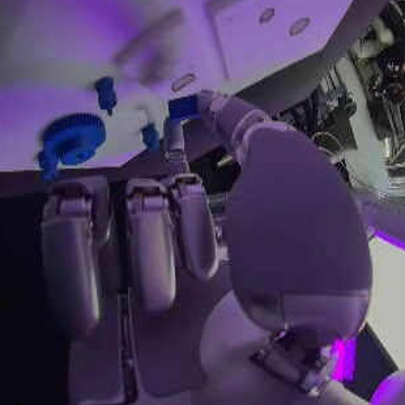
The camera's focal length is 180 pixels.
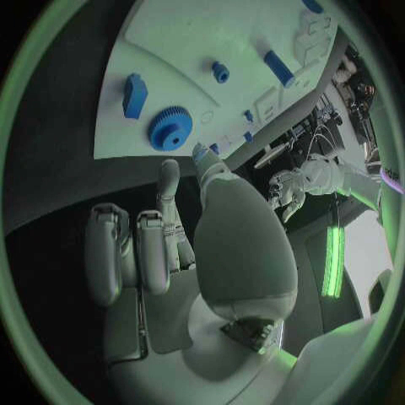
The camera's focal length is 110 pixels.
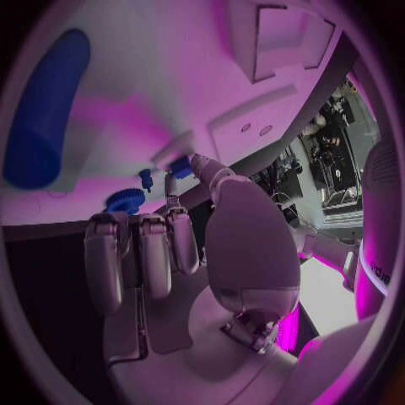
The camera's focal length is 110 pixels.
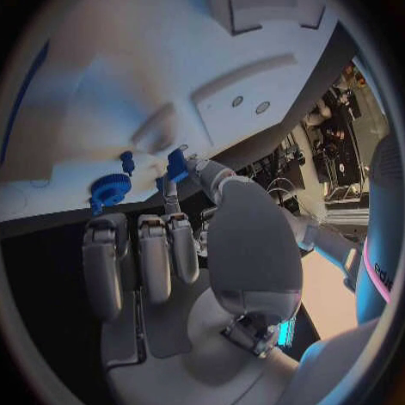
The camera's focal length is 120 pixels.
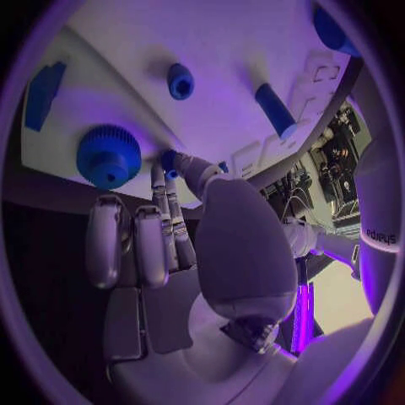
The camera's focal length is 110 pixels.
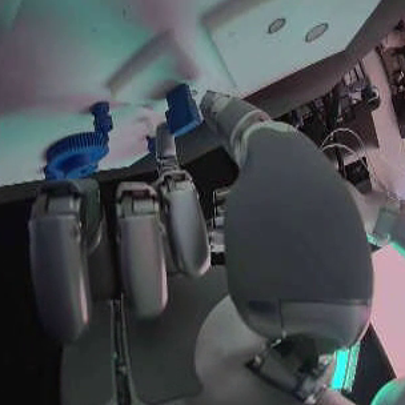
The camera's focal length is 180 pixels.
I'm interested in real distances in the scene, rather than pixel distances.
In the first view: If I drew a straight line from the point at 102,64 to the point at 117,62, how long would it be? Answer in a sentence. I'd say 1.0 cm.
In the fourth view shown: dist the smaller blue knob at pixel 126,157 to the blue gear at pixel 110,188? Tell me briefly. approx 4.9 cm
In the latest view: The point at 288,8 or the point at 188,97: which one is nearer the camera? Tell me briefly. The point at 288,8, by the look of it.
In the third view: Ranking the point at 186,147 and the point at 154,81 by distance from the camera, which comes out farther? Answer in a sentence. The point at 186,147 is the more distant one.
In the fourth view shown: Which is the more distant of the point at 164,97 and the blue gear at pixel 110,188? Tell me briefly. The blue gear at pixel 110,188, I'd say.
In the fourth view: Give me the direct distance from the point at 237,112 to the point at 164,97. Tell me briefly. Looks like 8.6 cm.
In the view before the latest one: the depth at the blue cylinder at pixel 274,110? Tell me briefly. About 6.4 cm from the camera.
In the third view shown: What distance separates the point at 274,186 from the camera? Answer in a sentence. That's 60.7 cm.
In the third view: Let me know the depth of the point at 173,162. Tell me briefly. 12.7 cm.
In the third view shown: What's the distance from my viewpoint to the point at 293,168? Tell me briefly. 109.7 cm or so.
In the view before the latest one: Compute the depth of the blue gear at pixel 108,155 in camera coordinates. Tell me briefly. Close to 6.9 cm.
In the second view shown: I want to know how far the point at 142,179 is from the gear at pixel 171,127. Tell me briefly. About 14.6 cm apart.
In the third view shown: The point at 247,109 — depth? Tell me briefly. Maybe 9.3 cm.
